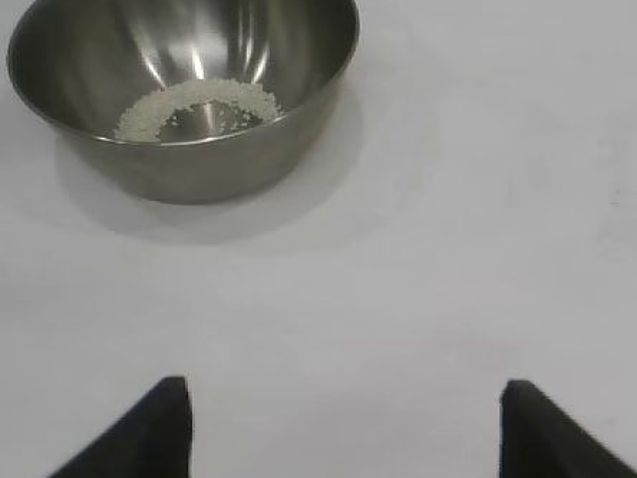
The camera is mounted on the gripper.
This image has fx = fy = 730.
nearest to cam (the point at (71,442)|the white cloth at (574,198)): the point at (71,442)
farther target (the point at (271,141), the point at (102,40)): the point at (102,40)
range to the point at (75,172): 489 mm
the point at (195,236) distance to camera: 447 mm
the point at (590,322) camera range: 388 mm
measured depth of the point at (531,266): 415 mm
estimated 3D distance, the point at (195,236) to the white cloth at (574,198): 232 mm
